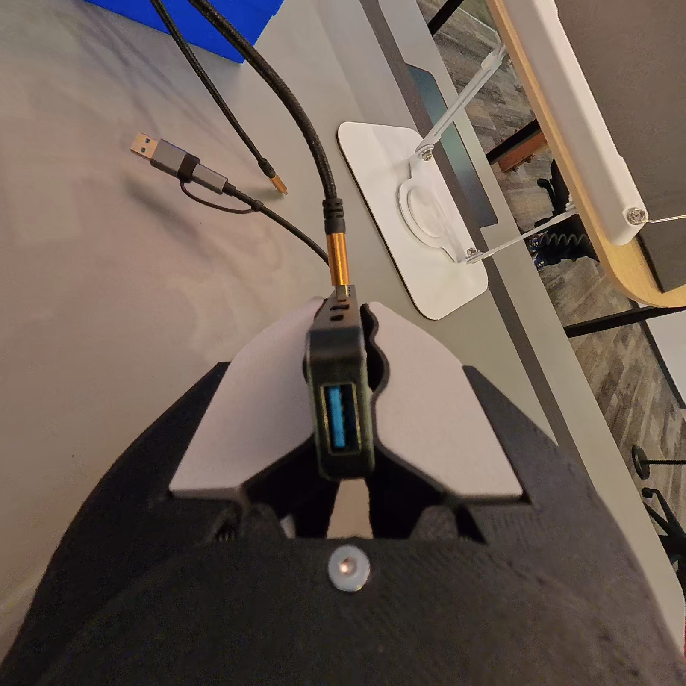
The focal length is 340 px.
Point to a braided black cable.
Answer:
(247, 54)

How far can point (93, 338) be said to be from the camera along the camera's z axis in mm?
180

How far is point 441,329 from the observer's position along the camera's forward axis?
1.195 ft

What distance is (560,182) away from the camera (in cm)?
144.1

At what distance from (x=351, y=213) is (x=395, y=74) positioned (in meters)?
0.275

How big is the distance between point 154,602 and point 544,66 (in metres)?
0.340

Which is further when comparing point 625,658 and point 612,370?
point 612,370

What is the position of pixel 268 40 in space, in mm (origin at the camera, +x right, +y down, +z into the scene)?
(-70, -286, 316)

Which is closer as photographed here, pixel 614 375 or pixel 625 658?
pixel 625 658

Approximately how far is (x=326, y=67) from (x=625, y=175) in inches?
12.13

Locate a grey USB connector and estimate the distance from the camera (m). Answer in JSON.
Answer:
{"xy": [185, 165], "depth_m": 0.199}

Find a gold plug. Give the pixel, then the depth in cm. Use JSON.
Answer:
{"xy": [338, 258], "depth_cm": 11.8}

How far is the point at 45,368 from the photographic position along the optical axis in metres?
0.166

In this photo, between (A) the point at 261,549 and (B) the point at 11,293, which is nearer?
(A) the point at 261,549

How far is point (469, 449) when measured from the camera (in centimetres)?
7.2

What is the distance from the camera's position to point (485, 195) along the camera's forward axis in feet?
1.710

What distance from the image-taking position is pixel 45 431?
0.161 meters

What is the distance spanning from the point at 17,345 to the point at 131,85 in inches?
7.21

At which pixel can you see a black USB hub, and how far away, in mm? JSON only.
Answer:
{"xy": [338, 374], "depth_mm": 61}

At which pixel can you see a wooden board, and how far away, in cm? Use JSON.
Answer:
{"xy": [537, 97], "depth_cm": 24.7}

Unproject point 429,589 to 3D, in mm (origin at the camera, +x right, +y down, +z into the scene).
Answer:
(12, 34, 48)

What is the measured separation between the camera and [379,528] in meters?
0.251
